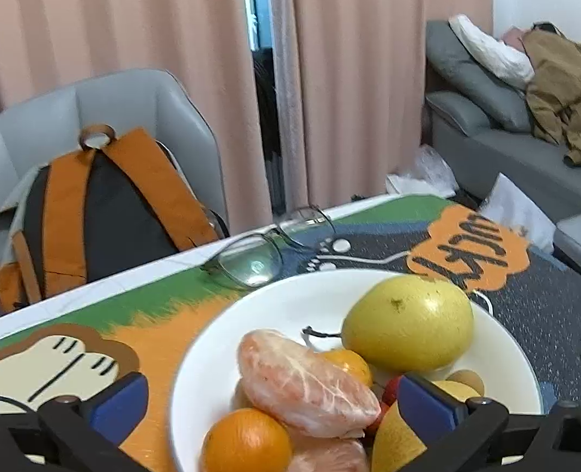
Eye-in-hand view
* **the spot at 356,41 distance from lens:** 152 centimeters
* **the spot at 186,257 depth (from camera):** 38 centimeters
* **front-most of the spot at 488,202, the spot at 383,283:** the spot at 383,283
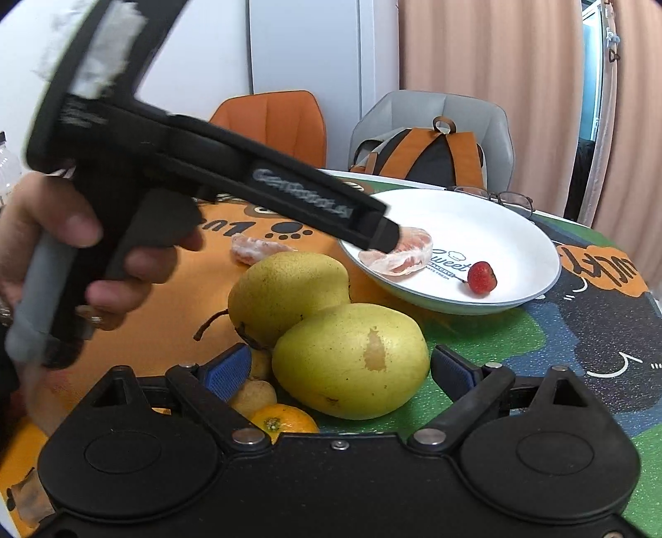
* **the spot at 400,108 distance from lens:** 80 centimeters
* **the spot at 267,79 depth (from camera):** 105 centimeters
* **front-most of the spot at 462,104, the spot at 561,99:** the spot at 462,104
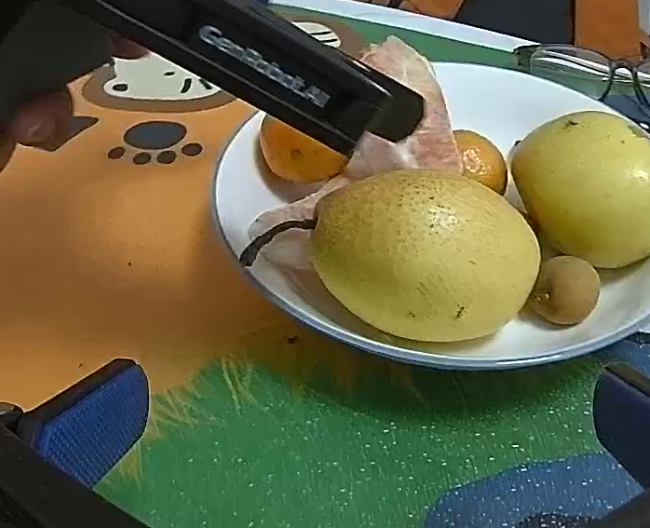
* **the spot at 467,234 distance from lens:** 22 centimeters
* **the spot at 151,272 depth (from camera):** 30 centimeters
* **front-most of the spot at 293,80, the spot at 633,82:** the spot at 293,80
